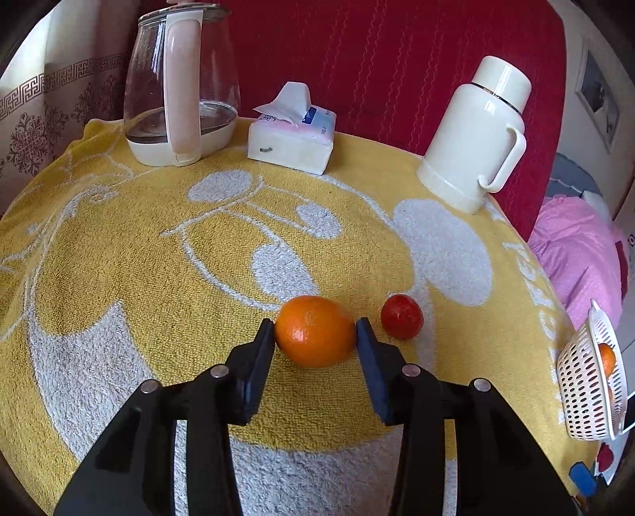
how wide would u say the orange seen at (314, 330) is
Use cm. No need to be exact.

Maybe 4 centimeters.

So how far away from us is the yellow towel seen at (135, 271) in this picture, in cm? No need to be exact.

13 centimeters or so.

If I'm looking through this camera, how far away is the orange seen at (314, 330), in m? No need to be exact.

Approximately 0.10 meters.

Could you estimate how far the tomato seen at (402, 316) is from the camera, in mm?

Roughly 142 millimeters.

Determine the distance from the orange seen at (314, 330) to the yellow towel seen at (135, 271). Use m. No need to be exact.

It's about 0.13 meters.

